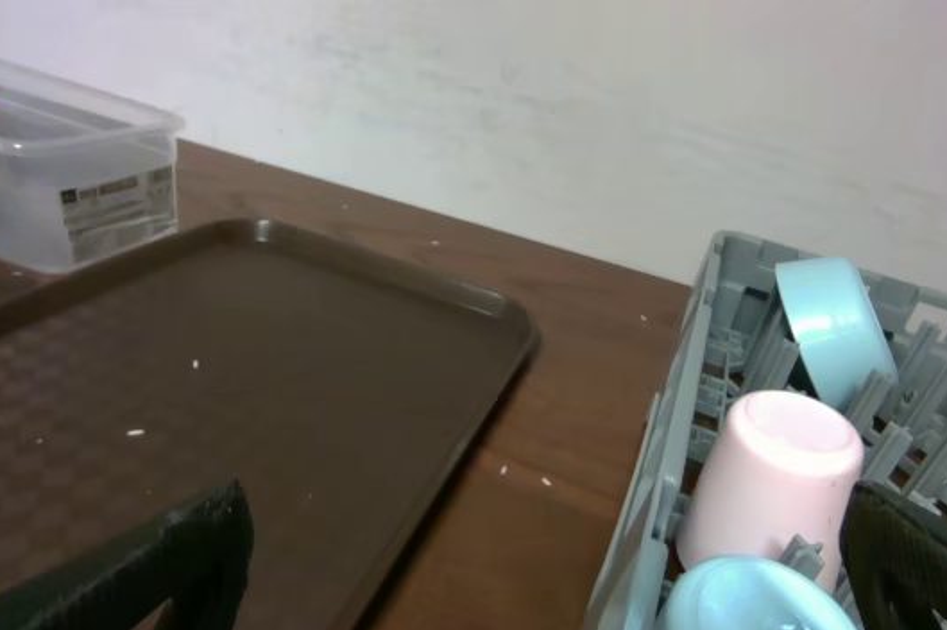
Input: How far in the gripper's pointing direction does the pink cup at (768, 475) lie beyond the fingertips in cm?
Output: 11.6 cm
Input: is the gripper right of the pink cup at (768, 475)
Write 1 for yes and 0 for no.
Output: 0
